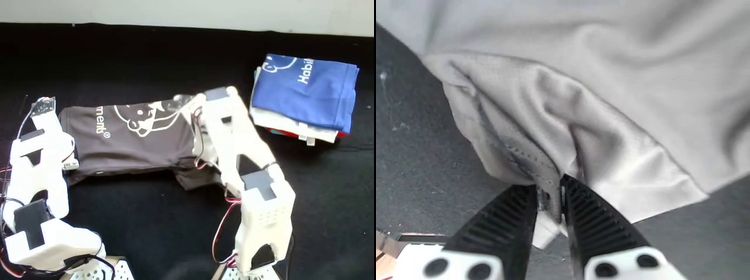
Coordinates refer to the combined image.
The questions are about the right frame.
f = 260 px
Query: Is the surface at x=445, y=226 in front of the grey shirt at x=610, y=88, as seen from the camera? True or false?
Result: False.
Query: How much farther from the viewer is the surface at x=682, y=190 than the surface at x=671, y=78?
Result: Roughly 4cm farther from the camera.
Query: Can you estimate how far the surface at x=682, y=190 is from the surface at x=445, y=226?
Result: Best guess: 19cm.
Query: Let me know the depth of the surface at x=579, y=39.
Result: About 12cm.
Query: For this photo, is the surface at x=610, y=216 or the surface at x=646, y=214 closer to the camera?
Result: I'd say the surface at x=610, y=216.
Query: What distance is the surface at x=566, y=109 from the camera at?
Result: Maybe 14cm.
